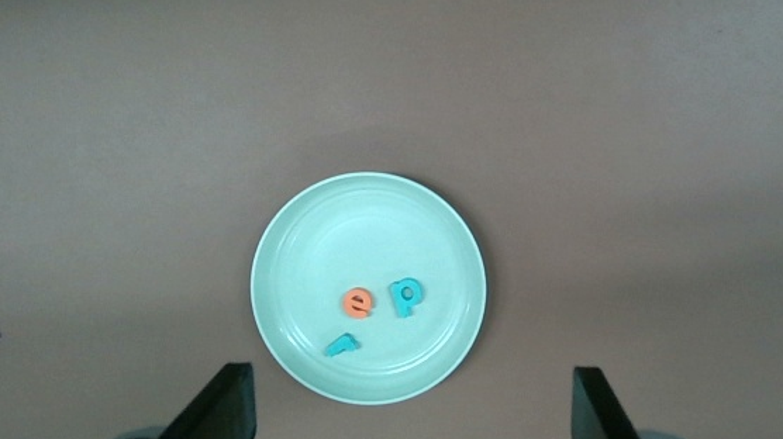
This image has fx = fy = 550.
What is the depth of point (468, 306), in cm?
46.8
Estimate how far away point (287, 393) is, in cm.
49.2
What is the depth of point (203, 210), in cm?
48.4
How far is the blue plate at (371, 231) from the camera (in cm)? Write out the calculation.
True size ≈ 19.9 cm
Edge pixels: (251, 289), (485, 289)
Size in the image = 485 - 251 = 234 px
Depth = focal length × true size / size in the image = 550 × 19.9 / 234 = 46.8 cm
